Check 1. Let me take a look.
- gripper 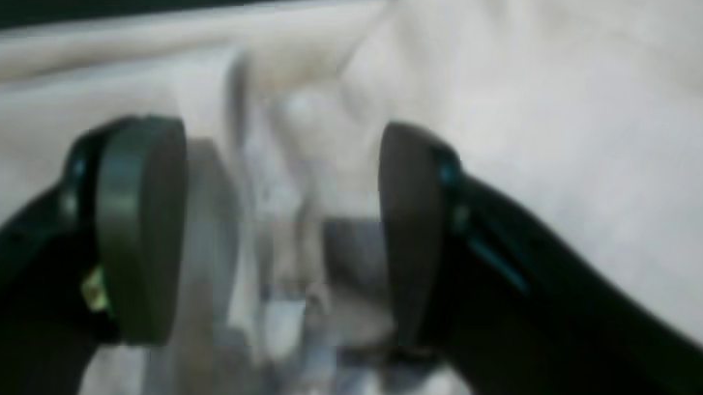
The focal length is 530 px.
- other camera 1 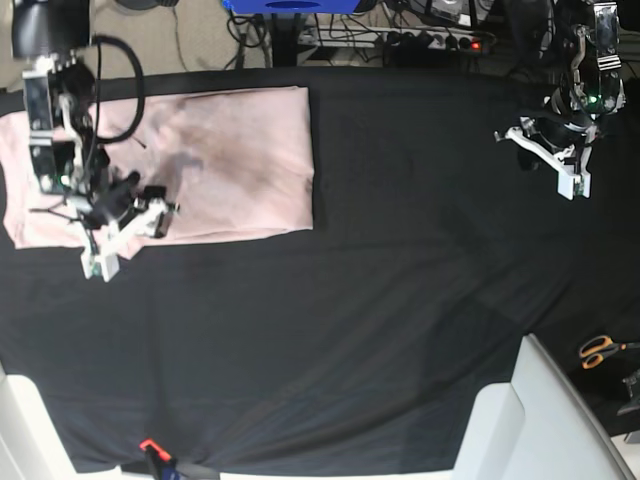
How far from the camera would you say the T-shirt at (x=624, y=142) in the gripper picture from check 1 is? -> Around 0.141 meters.
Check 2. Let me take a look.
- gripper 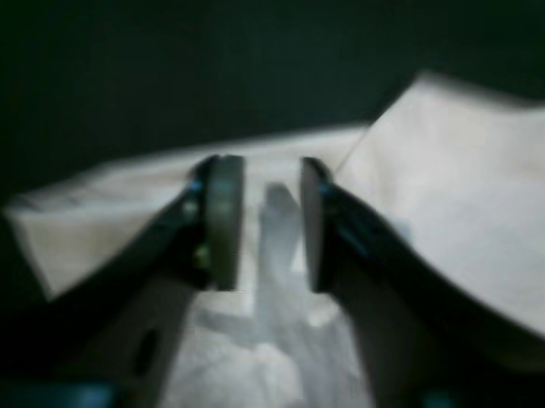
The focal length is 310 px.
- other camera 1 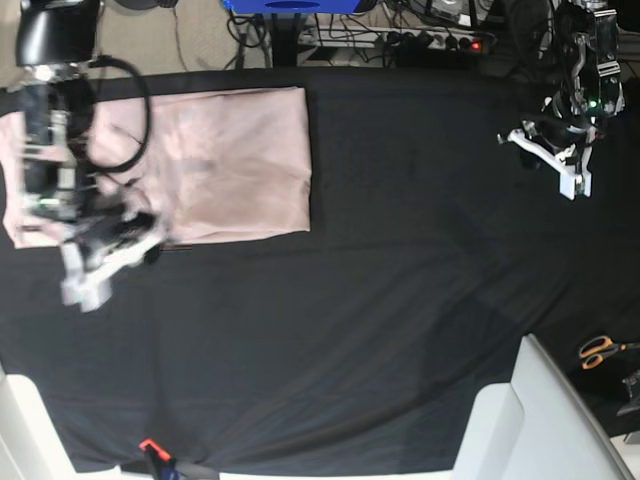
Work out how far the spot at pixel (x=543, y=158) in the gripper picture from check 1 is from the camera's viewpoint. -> That's 0.142 meters.
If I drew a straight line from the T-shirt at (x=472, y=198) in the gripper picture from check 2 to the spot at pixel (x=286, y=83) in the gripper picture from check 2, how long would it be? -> Roughly 0.112 meters in a straight line.
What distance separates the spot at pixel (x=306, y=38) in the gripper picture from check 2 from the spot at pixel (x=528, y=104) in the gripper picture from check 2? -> They're about 0.112 meters apart.
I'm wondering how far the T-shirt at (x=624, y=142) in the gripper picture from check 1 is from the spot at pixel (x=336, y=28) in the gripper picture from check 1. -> I'd say 0.078 meters.
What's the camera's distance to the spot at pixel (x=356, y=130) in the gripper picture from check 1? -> Around 0.141 meters.
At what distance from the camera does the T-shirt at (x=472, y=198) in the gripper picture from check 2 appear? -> Close to 0.150 meters.
